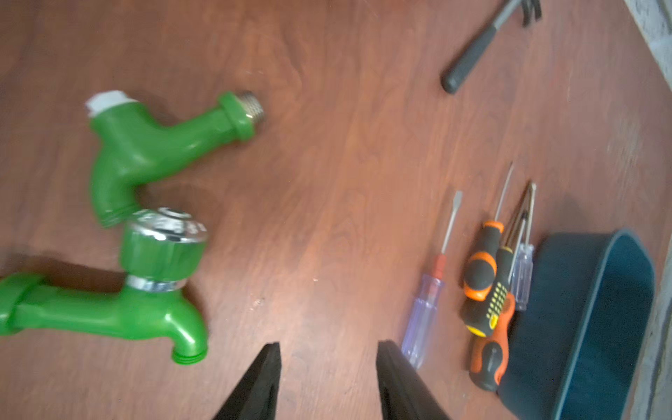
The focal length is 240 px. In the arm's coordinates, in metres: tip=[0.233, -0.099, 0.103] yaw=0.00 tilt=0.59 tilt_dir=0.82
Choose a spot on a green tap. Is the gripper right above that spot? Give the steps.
Green tap: pixel (150, 311)
Going straight down, the gripper lands at: (282, 276)
Offset right in the picture ~ -0.078 m
Offset up in the picture ~ -0.001 m
Picture right, in the arm's axes = (cos(yaw), sin(yaw)) = (cos(0.00), sin(0.00)) = (1.000, 0.000)
Picture up, in the arm's axes = (-sin(yaw), cos(yaw)) = (0.000, 1.000)
Move = offset right * picture right + offset up * picture up = -0.078 * (1.000, 0.000) + (-0.001) * (0.000, 1.000) = (-0.078, -0.001) m
New position = tip + move = (0.233, -0.099) + (-0.078, -0.001) = (0.155, -0.100) m
Distance to move = sqrt((-0.078)**2 + (-0.001)**2) = 0.078 m
Lined up (within 0.02 m)? 0.078 >= 0.02, so no
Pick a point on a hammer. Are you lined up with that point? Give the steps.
Hammer: pixel (456, 75)
Going straight down, the gripper lands at: (282, 276)
Offset right in the picture ~ 0.167 m
Offset up in the picture ~ 0.166 m
Picture right, in the arm's axes = (cos(yaw), sin(yaw)) = (cos(0.00), sin(0.00)) = (1.000, 0.000)
Picture up, in the arm's axes = (-sin(yaw), cos(yaw)) = (0.000, 1.000)
Move = offset right * picture right + offset up * picture up = 0.167 * (1.000, 0.000) + 0.166 * (0.000, 1.000) = (0.167, 0.166) m
New position = tip + move = (0.233, -0.099) + (0.167, 0.166) = (0.400, 0.067) m
Distance to move = sqrt(0.167**2 + 0.166**2) = 0.235 m
Lined up (within 0.02 m)? 0.235 >= 0.02, so no
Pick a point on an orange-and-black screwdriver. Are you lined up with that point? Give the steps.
Orange-and-black screwdriver: pixel (488, 350)
Going straight down, the gripper lands at: (282, 276)
Offset right in the picture ~ 0.221 m
Offset up in the picture ~ -0.102 m
Picture right, in the arm's axes = (cos(yaw), sin(yaw)) = (cos(0.00), sin(0.00)) = (1.000, 0.000)
Picture up, in the arm's axes = (-sin(yaw), cos(yaw)) = (0.000, 1.000)
Move = offset right * picture right + offset up * picture up = 0.221 * (1.000, 0.000) + (-0.102) * (0.000, 1.000) = (0.221, -0.102) m
New position = tip + move = (0.233, -0.099) + (0.221, -0.102) = (0.454, -0.201) m
Distance to move = sqrt(0.221**2 + (-0.102)**2) = 0.243 m
Lined up (within 0.02 m)? 0.243 >= 0.02, so no
